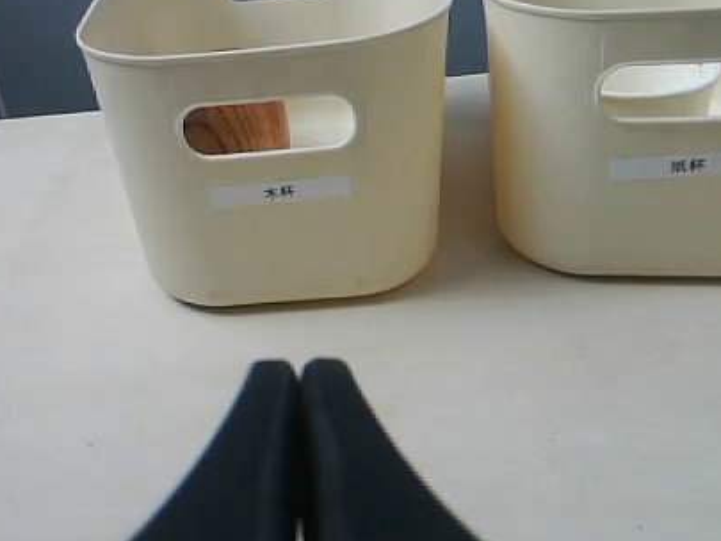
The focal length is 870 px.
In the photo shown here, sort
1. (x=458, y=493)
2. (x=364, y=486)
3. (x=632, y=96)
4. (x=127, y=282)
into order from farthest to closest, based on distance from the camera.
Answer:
1. (x=632, y=96)
2. (x=127, y=282)
3. (x=458, y=493)
4. (x=364, y=486)

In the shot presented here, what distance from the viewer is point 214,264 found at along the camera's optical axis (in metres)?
0.453

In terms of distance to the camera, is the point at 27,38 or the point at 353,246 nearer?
the point at 353,246

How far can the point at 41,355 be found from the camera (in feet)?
1.492

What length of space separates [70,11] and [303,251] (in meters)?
0.707

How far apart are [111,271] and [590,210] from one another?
27.3 centimetres

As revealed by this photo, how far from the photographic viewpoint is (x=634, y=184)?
0.437 meters

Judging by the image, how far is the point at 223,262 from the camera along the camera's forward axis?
45.2 cm

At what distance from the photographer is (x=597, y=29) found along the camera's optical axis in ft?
1.274

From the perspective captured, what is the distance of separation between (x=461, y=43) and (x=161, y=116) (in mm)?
708

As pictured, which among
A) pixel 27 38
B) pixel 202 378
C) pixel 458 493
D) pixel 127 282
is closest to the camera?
pixel 458 493

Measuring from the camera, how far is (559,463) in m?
0.379

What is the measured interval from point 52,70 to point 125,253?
61.4cm

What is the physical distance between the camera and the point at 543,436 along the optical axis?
0.391 meters

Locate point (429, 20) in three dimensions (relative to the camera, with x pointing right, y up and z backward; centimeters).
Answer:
(3.2, 11.4, -39.7)

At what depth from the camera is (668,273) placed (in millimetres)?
472

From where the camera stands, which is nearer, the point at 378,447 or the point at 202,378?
the point at 378,447

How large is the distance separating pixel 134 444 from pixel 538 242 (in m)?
0.232

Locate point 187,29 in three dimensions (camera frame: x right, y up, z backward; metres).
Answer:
(-0.119, 0.166, -0.586)

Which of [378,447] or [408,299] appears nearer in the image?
[378,447]

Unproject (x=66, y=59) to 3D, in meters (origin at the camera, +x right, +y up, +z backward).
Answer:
(-0.364, 0.261, -1.046)

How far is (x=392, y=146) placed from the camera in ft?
1.380

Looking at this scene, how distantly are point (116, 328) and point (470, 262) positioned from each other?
0.653ft
